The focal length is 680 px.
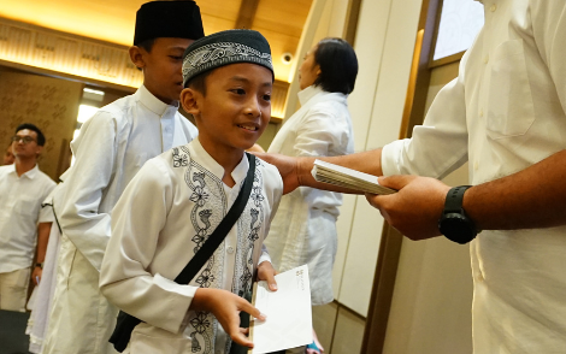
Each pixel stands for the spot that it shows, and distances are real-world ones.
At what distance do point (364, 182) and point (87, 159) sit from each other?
115cm

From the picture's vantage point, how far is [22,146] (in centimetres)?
529

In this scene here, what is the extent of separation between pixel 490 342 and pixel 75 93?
24.9 ft

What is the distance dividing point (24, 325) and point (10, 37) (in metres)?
4.05

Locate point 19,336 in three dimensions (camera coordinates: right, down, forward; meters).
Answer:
(-1.71, 1.05, 4.63)

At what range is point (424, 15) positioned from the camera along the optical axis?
3.82m

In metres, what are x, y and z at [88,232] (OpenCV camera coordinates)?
(-0.53, 0.15, 1.91)

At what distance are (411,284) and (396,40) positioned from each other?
1.75 m

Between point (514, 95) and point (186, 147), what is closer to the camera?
point (514, 95)

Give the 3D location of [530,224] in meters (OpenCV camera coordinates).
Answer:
(0.30, 0.06, 0.81)

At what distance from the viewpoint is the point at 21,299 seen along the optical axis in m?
5.56

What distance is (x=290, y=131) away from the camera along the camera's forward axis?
306 centimetres

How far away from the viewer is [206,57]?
5.33 feet

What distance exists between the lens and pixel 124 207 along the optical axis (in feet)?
4.96

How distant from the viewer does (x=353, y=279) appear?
4.36 m

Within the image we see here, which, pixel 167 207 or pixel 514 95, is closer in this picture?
pixel 514 95

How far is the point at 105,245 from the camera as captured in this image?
189cm

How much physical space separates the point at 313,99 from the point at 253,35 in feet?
4.68

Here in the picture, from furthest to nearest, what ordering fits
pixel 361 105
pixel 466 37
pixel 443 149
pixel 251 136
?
pixel 361 105 > pixel 466 37 > pixel 251 136 > pixel 443 149

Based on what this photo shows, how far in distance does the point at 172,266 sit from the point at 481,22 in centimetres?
222

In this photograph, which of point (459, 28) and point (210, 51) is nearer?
point (210, 51)

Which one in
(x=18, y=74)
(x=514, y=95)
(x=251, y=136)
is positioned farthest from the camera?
(x=18, y=74)

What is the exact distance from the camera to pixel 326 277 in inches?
120
